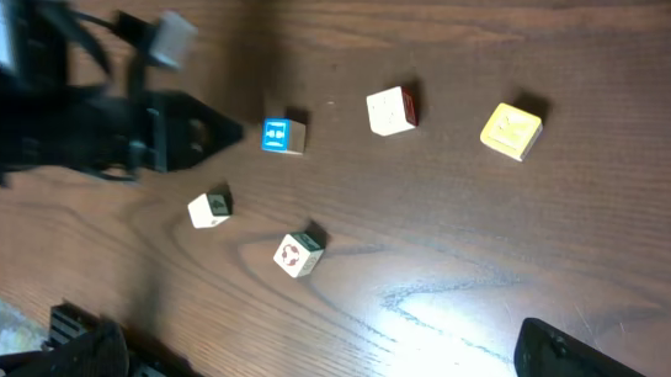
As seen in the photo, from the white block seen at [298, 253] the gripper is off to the right.
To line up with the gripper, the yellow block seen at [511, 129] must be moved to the left in this image.
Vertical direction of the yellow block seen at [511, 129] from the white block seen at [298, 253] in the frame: up
